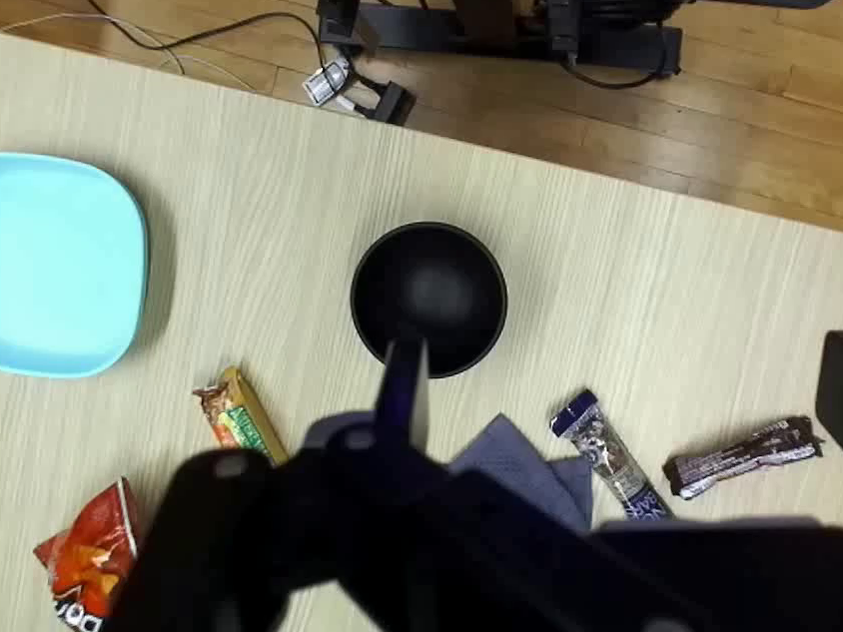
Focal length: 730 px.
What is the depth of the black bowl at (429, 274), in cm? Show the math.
True span ≈ 12.4 cm
Edge pixels: (355, 271), (505, 324)
Apparent span = √((505 − 355)² + (324 − 271)²) = 159 px
Depth = focal length × true span ÷ apparent span = 730 × 12.4 ÷ 159 = 56.9 cm
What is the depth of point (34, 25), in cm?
134.7
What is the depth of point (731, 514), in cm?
62.8
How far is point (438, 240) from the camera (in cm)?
58.8
